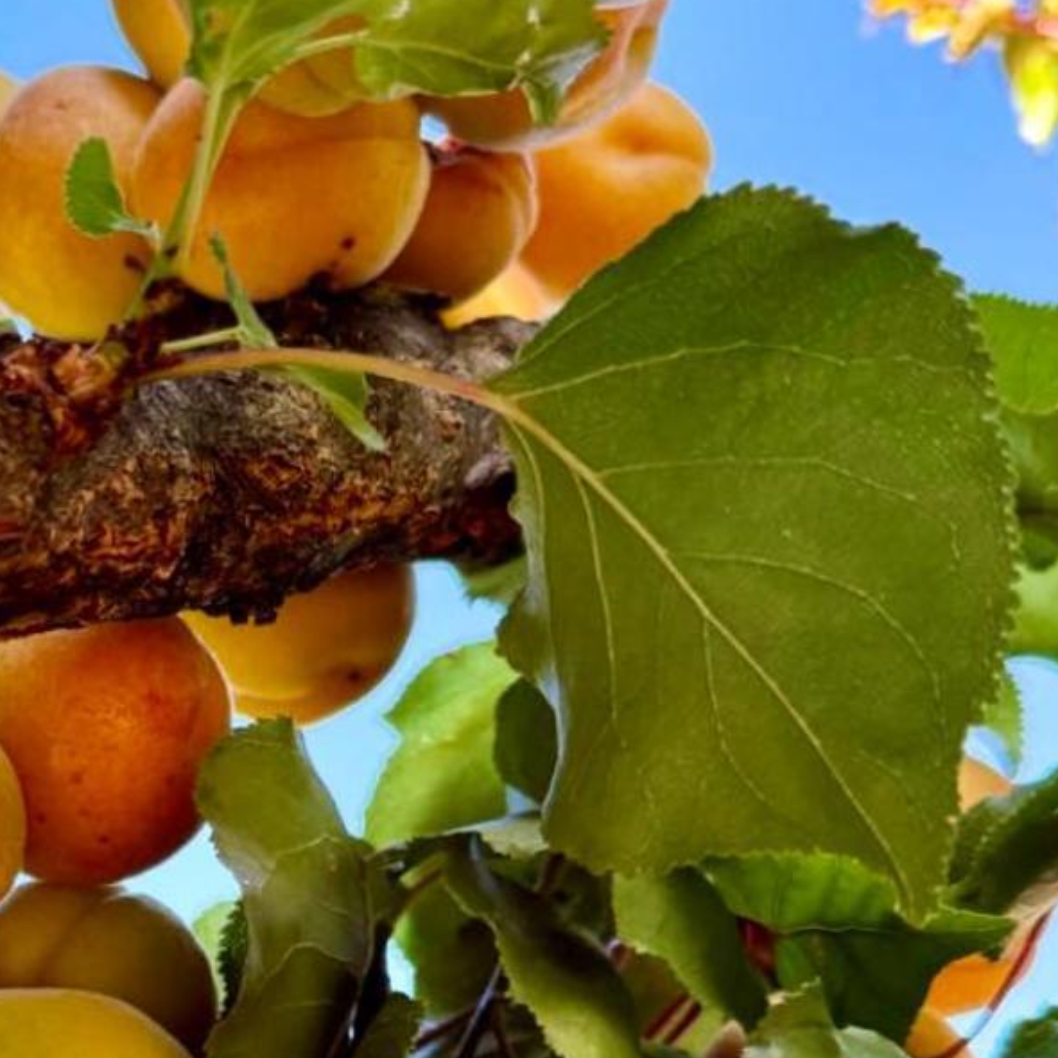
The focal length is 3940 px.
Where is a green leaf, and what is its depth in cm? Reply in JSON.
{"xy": [761, 544], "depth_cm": 47.3}
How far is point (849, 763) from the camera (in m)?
0.470
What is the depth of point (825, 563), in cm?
46.9
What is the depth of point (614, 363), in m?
0.482
